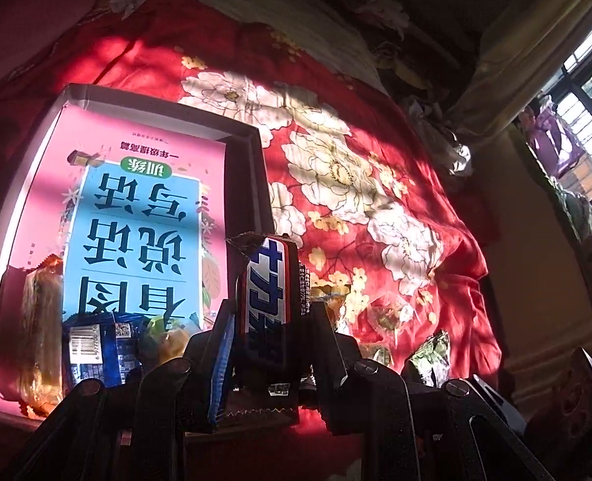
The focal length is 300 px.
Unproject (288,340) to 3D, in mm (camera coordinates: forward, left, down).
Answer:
(102, 2, 35)

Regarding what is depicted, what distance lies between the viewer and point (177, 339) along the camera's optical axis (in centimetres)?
16.6

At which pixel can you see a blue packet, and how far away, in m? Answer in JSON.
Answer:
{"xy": [101, 351], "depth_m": 0.148}

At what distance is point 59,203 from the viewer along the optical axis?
0.613 ft

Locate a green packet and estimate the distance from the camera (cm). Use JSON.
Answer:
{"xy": [429, 356], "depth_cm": 17.6}

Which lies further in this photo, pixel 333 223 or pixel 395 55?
pixel 395 55

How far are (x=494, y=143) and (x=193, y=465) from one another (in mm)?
1953

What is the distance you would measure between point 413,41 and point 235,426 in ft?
6.070

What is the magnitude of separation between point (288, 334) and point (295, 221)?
21.9cm

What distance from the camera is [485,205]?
1.511 meters

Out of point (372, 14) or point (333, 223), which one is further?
point (372, 14)

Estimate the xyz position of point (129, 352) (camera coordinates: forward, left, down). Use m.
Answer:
(0.159, 0.102, 0.071)

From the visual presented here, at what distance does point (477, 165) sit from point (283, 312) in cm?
187.1

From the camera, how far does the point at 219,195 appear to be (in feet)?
0.926

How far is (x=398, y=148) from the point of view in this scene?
22.51 inches

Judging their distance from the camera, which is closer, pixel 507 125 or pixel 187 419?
pixel 187 419

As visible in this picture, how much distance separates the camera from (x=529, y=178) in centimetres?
131.8

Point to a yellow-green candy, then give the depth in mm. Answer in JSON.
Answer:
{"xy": [165, 341], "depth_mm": 164}

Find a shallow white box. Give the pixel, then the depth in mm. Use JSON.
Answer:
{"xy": [252, 169], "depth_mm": 310}

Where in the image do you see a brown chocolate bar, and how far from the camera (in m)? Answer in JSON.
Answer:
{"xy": [267, 287], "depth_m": 0.112}

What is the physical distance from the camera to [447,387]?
6.8 cm

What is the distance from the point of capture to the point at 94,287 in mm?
181

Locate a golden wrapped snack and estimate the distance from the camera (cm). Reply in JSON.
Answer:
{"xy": [38, 327], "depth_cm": 11.8}
